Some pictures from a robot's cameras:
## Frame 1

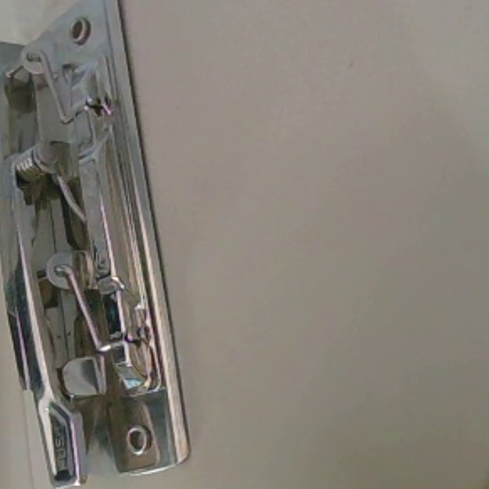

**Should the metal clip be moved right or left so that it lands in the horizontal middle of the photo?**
right

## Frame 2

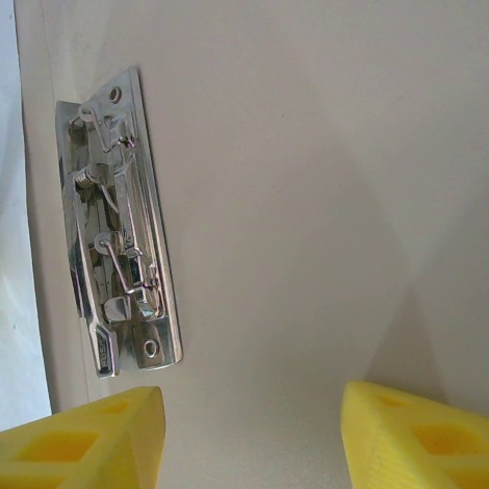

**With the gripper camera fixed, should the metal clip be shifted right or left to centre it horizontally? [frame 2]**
right

